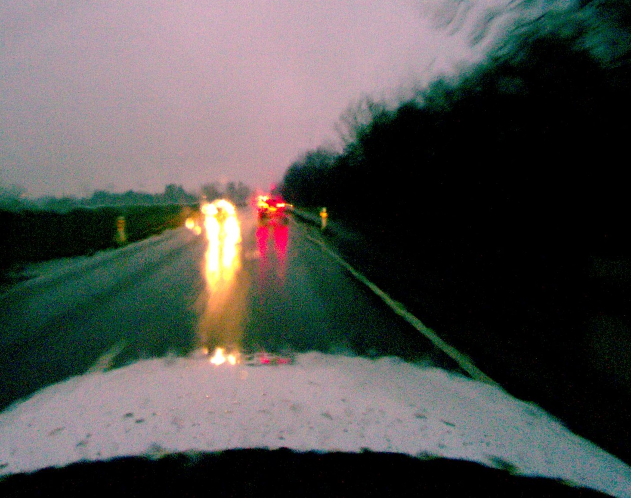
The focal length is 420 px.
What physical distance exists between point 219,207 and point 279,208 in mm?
13304

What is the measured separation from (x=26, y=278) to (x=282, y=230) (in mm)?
16733

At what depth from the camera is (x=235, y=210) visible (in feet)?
120

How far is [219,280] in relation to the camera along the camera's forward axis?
782 centimetres

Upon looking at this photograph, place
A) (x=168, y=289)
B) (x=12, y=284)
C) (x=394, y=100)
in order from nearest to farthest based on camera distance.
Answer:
(x=168, y=289) → (x=12, y=284) → (x=394, y=100)

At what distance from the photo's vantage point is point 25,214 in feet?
44.9

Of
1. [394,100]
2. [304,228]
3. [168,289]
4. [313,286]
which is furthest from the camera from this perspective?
[304,228]

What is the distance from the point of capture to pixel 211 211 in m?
36.3

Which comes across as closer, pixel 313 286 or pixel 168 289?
pixel 168 289

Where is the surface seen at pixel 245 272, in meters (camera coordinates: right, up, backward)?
(-1.45, -0.49, -8.62)

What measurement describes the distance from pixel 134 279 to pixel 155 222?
769 inches

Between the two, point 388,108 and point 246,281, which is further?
point 388,108

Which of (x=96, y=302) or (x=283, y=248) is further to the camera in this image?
(x=283, y=248)

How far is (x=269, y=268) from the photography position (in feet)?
29.4

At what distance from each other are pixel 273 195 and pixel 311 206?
4.73 m

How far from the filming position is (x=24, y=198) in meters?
13.5

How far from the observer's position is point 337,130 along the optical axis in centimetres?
4121

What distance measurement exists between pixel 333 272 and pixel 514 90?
25.3 ft

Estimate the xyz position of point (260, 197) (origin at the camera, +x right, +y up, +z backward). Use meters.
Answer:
(-3.30, 2.98, -24.34)

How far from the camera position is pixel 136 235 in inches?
752

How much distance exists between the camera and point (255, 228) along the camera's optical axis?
79.9 feet

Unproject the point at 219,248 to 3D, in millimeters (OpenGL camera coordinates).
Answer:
(-3094, 10, -13198)

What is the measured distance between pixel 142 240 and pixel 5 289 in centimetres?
904
